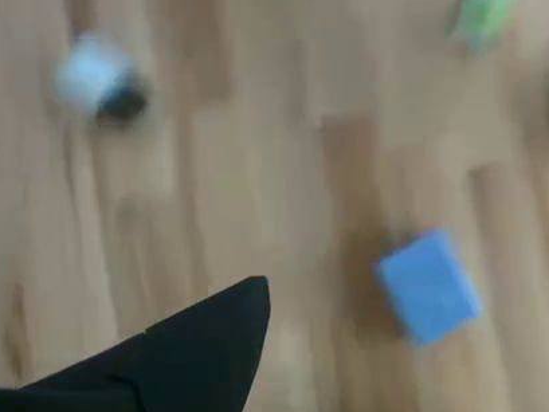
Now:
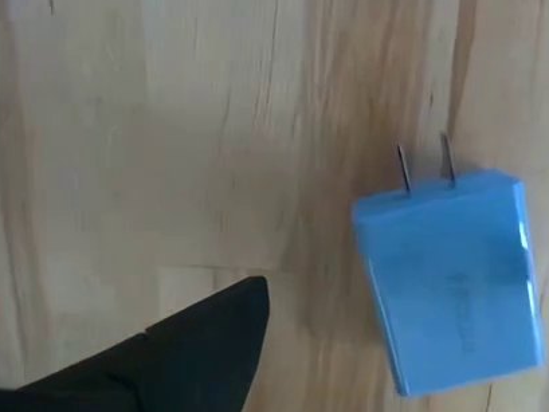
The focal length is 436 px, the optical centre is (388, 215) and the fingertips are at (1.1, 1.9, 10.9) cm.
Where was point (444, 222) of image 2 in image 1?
[416, 258]
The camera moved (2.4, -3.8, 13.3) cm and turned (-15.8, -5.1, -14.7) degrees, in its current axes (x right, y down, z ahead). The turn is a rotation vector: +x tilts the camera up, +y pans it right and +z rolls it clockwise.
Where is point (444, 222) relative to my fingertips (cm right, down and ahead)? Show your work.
Same point in image 1: (416, 258)
Lens distortion: small
Without the rotation = (416, 258) rotated by (15.8, 5.1, 14.7) degrees = (459, 149)
Disparity in y = 149 - 222 = -73 px
Pixels from centre = 149 - 215 = -66 px
Depth = (focal length · move down - pixels from centre · move ahead) / disparity = (436 · (-3.8) - (-66) · 13.3) / (-73) = (-1656.8 - (-877.8)) / (-73) = -779 / (-73) = 10.7 cm
Right of the camera = (x - centre x) · depth / focal length = (444 - 388) · 10.7 / 436 = 1.4 cm
Down from the camera = (y - centre y) · depth / focal length = (222 - 215) · 10.7 / 436 = 0.2 cm
Offset = (right, down, depth) - fingertips = (1.4, 0.2, 10.7) - (1.1, 1.9, 10.9) = (0.3, -1.7, -0.2) cm
Between the fingers? maybe
